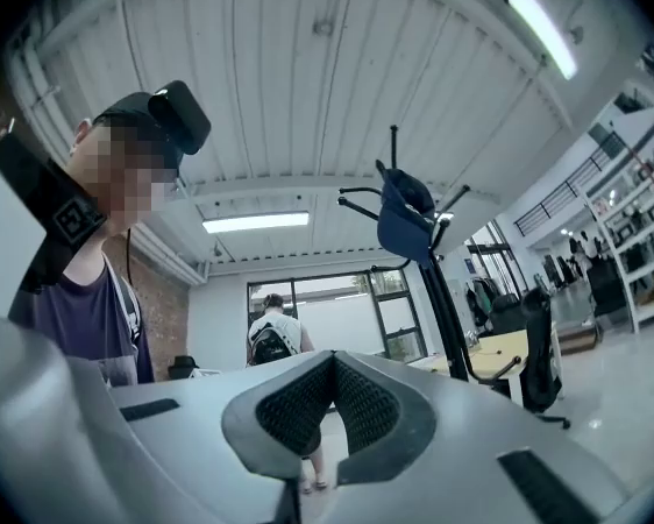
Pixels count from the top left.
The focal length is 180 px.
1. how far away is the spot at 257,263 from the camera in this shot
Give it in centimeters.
335.1 cm
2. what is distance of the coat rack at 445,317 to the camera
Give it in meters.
0.326 m
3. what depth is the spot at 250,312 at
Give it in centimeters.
324.9 cm
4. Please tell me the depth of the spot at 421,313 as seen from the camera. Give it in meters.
3.572 m
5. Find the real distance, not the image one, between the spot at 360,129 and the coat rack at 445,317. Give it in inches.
69.9 in
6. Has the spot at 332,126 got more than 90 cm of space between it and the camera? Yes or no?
yes
